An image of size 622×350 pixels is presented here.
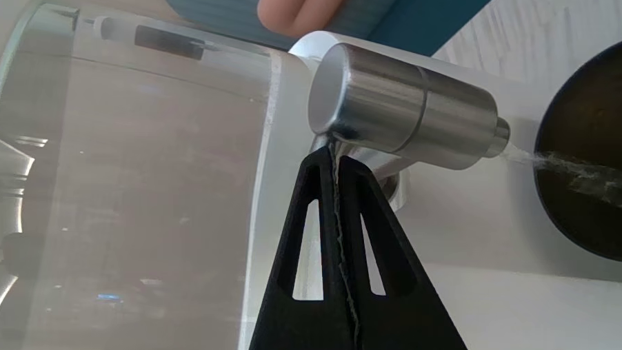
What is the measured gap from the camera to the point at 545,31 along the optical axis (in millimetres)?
419

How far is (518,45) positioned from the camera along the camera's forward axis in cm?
44.7

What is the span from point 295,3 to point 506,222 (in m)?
0.967

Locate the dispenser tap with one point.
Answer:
[407,106]

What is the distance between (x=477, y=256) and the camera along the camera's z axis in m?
0.198

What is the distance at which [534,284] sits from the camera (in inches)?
8.19

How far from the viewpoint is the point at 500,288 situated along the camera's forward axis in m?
0.202

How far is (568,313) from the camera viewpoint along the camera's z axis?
216mm

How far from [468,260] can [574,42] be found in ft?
0.943

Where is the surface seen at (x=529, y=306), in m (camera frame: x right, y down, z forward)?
(0.100, 0.061, 0.207)

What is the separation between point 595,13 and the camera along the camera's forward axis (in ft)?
1.222

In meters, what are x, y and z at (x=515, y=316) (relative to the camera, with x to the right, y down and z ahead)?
(0.093, 0.065, 0.205)

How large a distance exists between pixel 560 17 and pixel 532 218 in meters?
0.276

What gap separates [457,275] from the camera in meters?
0.198

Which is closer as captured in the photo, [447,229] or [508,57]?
[447,229]

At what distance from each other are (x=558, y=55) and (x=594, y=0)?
4.8 centimetres
